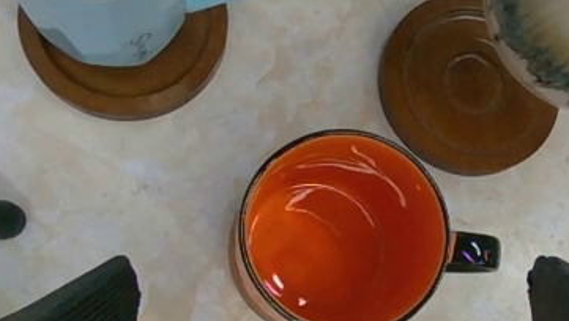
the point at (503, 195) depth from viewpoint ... 390 mm
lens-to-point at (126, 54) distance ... 330 mm
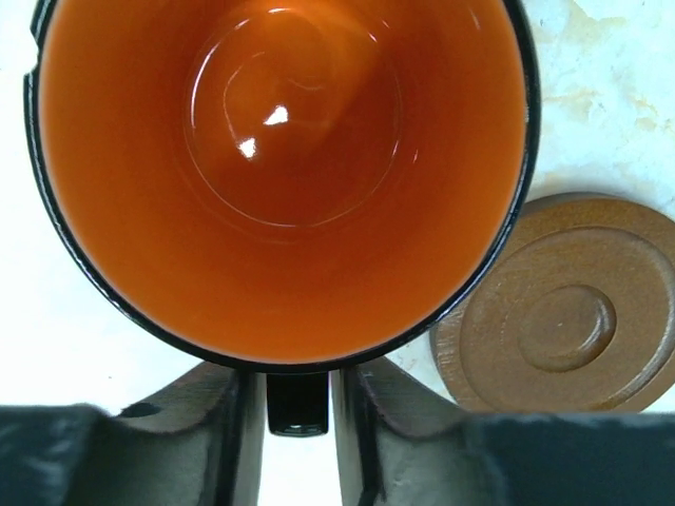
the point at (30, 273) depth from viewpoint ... 177 mm
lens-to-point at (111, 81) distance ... 93 mm
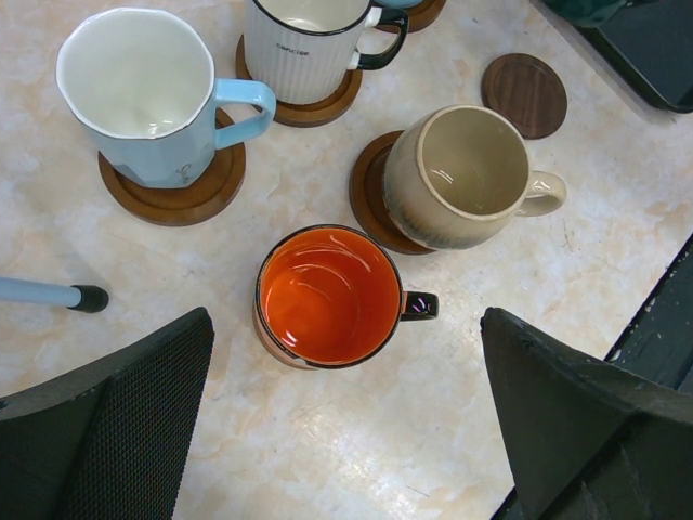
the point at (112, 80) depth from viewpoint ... 294 mm
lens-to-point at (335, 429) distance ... 355 mm
